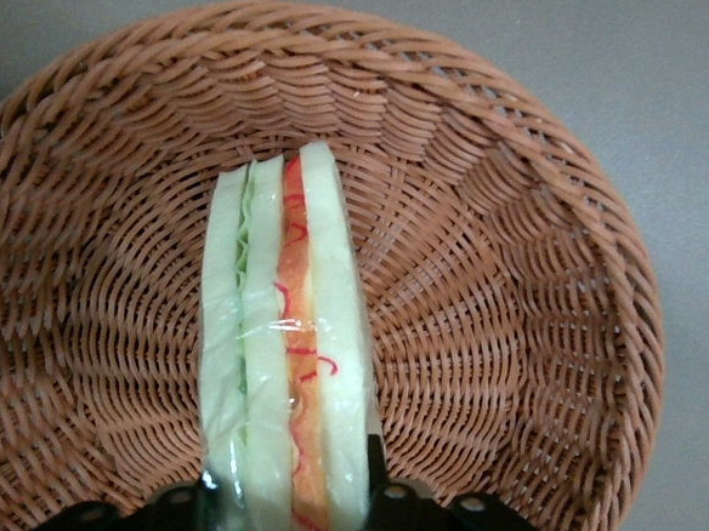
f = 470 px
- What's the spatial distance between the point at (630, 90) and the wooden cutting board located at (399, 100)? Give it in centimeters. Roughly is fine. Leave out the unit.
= Wooden cutting board not found.
- please estimate depth for the point at (259, 472)
Give it in centimeters. Roughly is fine. Leave out the unit.
= 12
